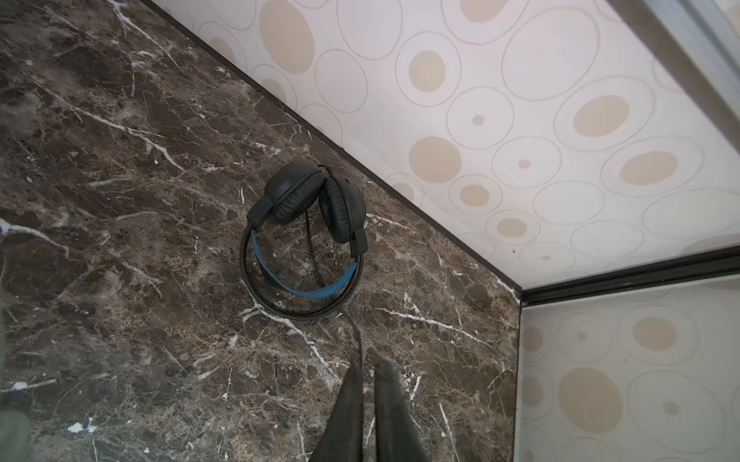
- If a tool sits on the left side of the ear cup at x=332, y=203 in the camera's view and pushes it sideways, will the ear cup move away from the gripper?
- no
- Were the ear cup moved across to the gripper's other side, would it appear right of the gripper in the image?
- yes
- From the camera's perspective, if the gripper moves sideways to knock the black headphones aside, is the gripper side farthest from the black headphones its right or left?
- right
